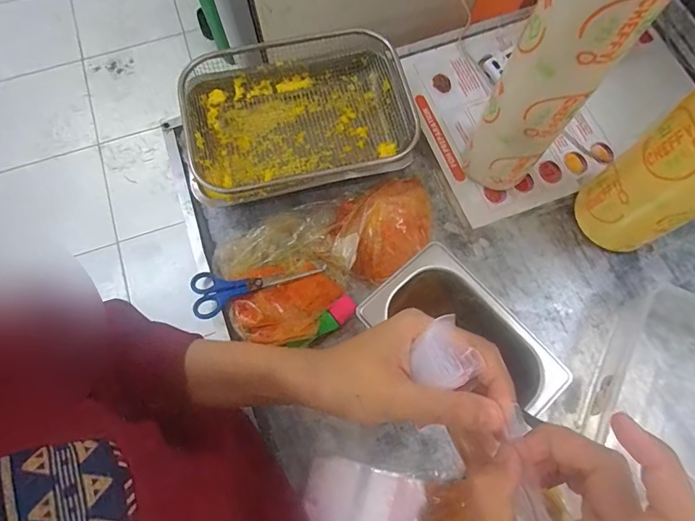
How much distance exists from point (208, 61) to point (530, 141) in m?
0.423

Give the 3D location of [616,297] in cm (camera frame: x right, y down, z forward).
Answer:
(34.2, 4.7, 54.7)

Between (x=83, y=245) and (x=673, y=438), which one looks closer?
(x=673, y=438)

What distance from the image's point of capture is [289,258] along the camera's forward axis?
0.561 metres

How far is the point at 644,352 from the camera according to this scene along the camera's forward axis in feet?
1.714

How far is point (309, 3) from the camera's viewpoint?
85.1 cm

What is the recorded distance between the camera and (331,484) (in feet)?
1.547

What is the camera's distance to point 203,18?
1429 millimetres

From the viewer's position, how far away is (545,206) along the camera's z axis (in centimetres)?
58.6

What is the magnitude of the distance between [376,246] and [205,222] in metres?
0.238

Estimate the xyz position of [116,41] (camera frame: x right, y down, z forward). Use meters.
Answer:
(-1.021, -0.968, 1.891)

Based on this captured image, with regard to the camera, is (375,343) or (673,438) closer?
(375,343)

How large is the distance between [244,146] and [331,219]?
0.558 feet

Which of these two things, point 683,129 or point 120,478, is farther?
point 683,129

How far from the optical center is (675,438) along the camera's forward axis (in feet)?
1.635

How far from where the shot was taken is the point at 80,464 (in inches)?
7.19

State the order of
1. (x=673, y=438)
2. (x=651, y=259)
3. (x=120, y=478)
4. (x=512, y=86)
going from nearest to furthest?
(x=120, y=478), (x=512, y=86), (x=673, y=438), (x=651, y=259)

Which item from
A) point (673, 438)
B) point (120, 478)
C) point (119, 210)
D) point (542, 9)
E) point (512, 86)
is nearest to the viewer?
point (120, 478)

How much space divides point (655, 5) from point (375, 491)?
0.503 meters

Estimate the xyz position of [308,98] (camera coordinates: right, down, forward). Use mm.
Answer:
(-56, -236, 622)

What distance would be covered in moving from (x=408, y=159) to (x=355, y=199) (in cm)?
8.6

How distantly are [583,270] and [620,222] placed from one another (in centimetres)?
7.7

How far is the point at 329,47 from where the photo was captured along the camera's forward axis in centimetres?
60.1
